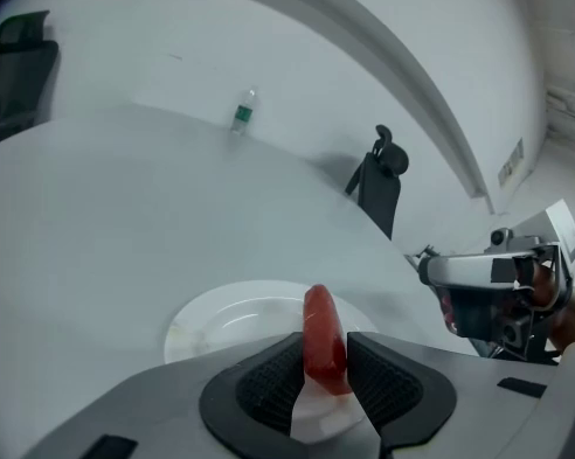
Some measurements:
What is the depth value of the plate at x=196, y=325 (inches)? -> Looks like 4.1 inches.
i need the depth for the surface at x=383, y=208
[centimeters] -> It's 81.8 centimeters away.
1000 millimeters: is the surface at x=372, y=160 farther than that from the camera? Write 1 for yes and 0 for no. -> 0
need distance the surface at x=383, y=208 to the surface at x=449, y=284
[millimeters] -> I'd say 825 millimeters.
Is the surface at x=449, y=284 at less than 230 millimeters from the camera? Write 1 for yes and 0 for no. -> 1
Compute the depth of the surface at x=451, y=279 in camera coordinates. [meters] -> I'd say 0.095 meters.
